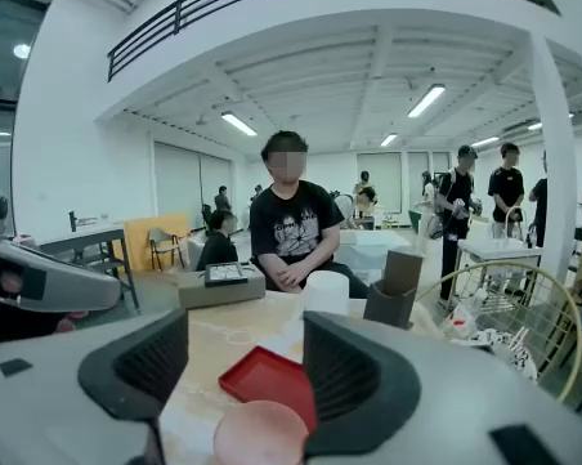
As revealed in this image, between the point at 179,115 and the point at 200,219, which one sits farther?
the point at 200,219

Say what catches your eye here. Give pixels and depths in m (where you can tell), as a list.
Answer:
- red tray [267, 374]: 0.282 m
- pink cup [260, 441]

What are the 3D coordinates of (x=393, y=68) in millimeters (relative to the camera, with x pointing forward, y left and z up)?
(2043, -1501, 2110)

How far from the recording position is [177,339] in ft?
0.252

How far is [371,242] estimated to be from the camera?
189.1cm

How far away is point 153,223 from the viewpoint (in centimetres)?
273.9

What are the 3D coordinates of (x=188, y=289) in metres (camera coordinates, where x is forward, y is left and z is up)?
(0.440, 0.251, -0.149)

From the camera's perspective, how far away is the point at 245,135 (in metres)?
4.086

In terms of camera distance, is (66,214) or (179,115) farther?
(179,115)

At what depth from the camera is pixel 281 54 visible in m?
1.681

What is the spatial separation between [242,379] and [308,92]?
3.358 metres

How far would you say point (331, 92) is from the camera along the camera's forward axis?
265.7cm

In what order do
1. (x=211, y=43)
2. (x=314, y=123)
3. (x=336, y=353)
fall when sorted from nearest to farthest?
(x=336, y=353) < (x=211, y=43) < (x=314, y=123)

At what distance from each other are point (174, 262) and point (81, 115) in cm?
285.8

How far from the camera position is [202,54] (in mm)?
1190

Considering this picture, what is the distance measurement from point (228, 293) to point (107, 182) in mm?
2947

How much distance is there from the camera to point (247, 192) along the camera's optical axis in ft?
17.544

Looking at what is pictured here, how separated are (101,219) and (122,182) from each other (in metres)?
0.980
